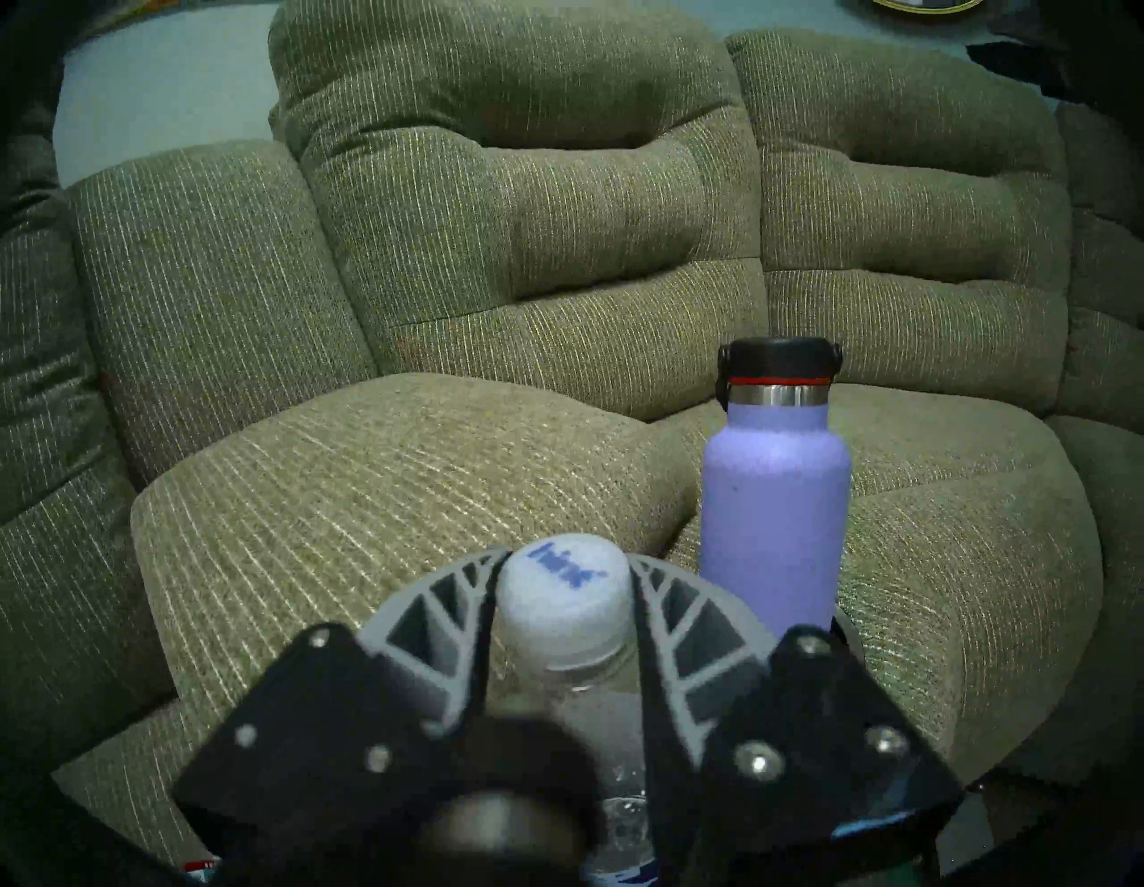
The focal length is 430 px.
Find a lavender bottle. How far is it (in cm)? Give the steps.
Position in the image: (776, 469)
Opposite edges: (702, 482), (849, 490)
Size in the image = √((849 − 702)² + (490 − 482)²) = 147 px
Real size ≈ 6.7 cm
Depth = focal length × real size ÷ size in the image = 430 × 6.7 ÷ 147 = 19.6 cm
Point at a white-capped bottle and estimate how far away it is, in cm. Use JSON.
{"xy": [565, 601], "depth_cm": 10.4}
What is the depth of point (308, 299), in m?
0.479
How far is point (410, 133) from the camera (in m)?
0.450
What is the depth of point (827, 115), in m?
0.636
